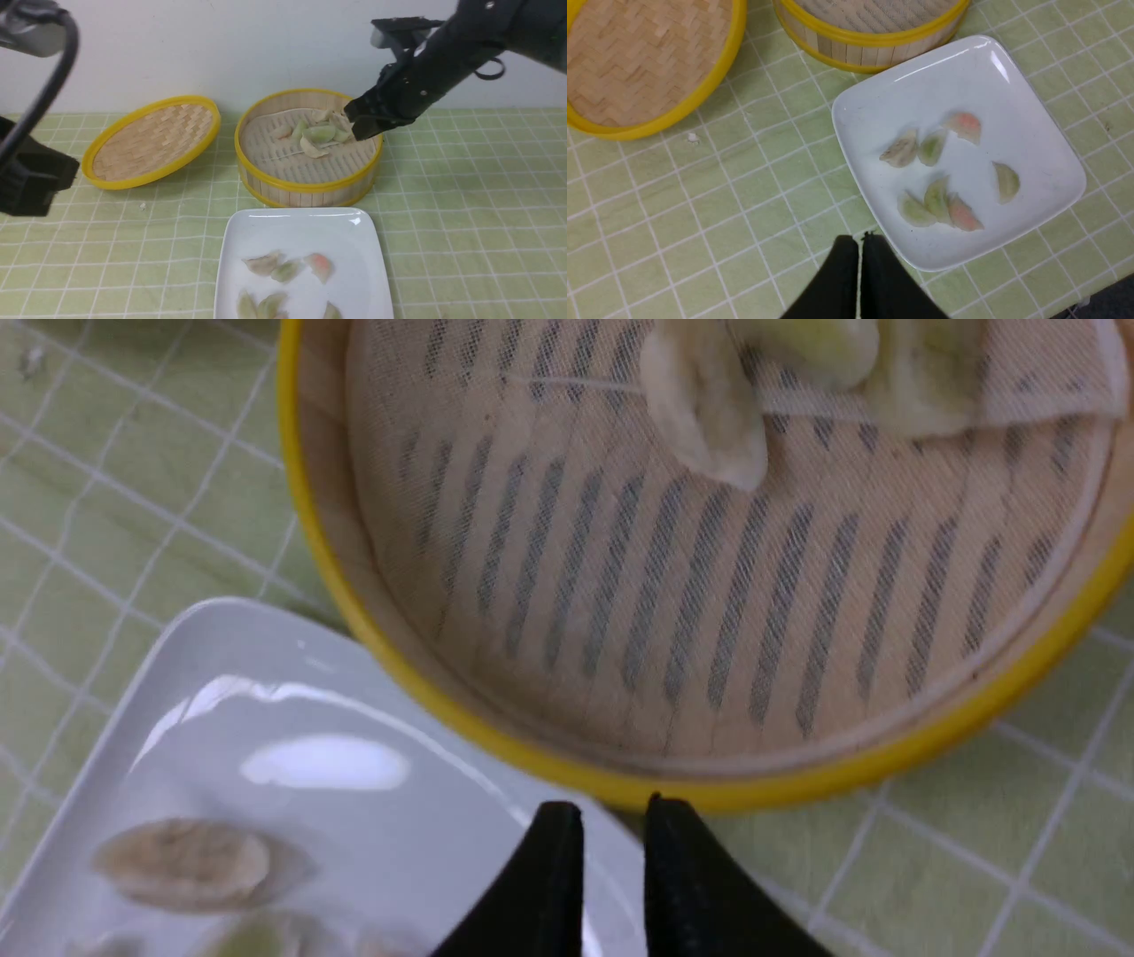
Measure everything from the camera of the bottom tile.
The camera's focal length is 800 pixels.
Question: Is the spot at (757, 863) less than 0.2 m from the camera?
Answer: no

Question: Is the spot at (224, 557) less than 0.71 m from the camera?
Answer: yes

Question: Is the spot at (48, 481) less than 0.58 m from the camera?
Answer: yes

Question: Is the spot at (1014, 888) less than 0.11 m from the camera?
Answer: no

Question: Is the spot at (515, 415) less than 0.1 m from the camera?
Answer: no

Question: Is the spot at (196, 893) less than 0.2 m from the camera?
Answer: no

